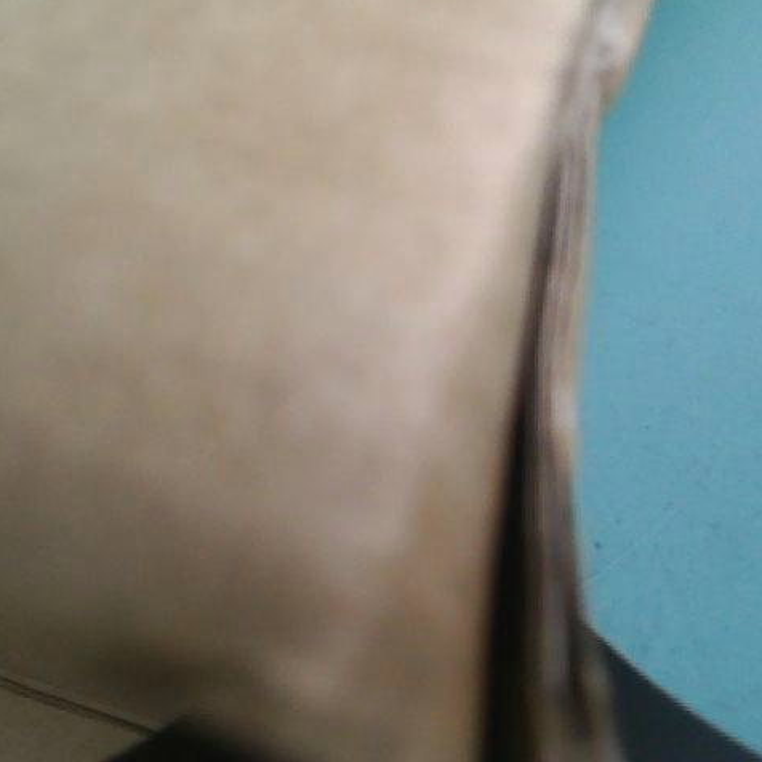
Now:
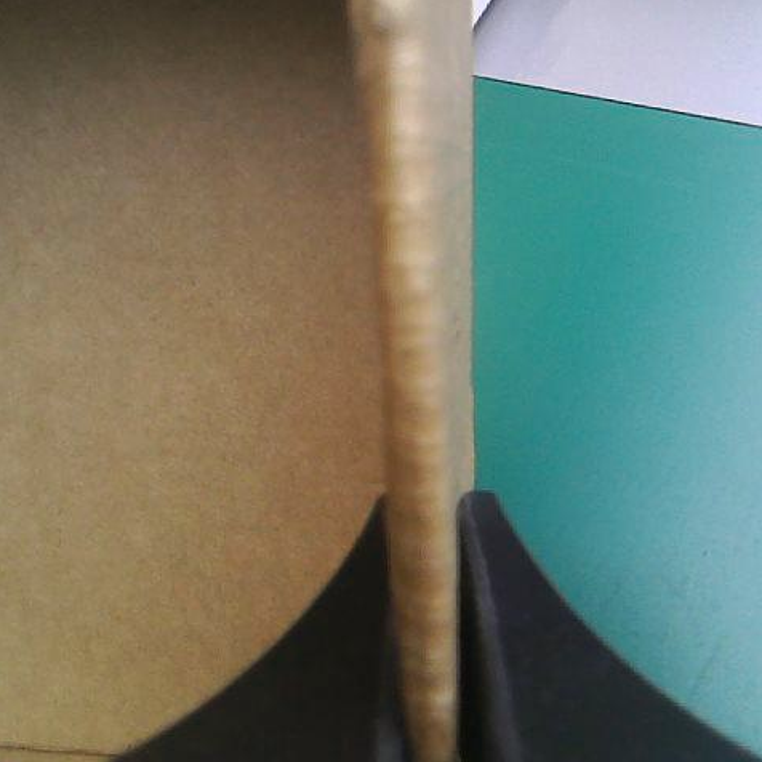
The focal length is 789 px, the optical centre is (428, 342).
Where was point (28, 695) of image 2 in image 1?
out of view
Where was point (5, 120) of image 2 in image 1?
out of view
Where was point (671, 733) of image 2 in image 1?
on the gripper
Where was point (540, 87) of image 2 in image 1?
out of view
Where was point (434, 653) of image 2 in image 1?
moved
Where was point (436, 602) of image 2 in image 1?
moved
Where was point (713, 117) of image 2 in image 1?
out of view
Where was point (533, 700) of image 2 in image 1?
on the gripper
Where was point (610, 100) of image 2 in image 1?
out of view
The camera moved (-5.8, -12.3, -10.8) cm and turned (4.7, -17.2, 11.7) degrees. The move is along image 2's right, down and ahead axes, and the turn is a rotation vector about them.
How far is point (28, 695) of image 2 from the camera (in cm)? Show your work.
Match in image 1: out of view, so can't triangulate
Depth by eye: about 17.7 cm
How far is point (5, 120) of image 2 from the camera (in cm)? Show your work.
Match in image 1: out of view, so can't triangulate
Depth by eye: about 14.8 cm
